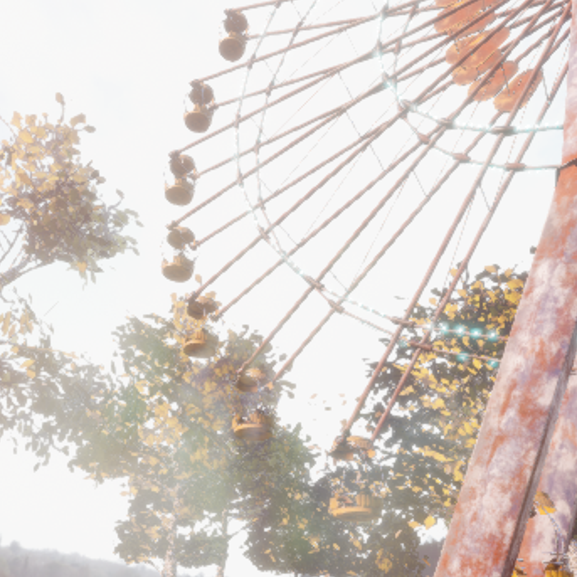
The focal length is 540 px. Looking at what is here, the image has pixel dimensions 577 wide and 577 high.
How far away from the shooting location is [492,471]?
1211cm

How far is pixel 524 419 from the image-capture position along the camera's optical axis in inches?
496

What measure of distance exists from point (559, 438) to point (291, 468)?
38.5m

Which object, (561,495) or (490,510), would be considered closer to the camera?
(490,510)

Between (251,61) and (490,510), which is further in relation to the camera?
(251,61)

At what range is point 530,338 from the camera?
13621 mm

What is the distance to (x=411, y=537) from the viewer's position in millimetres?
33594

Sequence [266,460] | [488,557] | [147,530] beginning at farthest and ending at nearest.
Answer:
[266,460] → [147,530] → [488,557]

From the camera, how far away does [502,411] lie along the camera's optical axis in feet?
42.4

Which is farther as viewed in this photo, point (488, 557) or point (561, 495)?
point (561, 495)

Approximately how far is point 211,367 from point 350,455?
32189mm

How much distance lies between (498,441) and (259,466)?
37733 millimetres

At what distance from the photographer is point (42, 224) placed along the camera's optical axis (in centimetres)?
3542

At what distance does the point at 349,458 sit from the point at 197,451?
27620 mm

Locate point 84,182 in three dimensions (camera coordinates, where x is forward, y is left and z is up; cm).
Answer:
(3512, 1339, 656)

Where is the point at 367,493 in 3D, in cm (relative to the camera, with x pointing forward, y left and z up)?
(1721, -254, -685)

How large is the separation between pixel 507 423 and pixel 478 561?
3166 millimetres

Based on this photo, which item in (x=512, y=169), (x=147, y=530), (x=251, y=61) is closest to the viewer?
(x=512, y=169)

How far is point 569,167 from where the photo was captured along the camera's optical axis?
1624cm

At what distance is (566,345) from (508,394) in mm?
1737

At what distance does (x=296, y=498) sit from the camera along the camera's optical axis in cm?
4774

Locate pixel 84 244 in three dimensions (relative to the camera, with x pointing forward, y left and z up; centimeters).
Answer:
(3538, 1370, 264)

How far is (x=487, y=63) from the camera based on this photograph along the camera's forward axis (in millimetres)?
26023
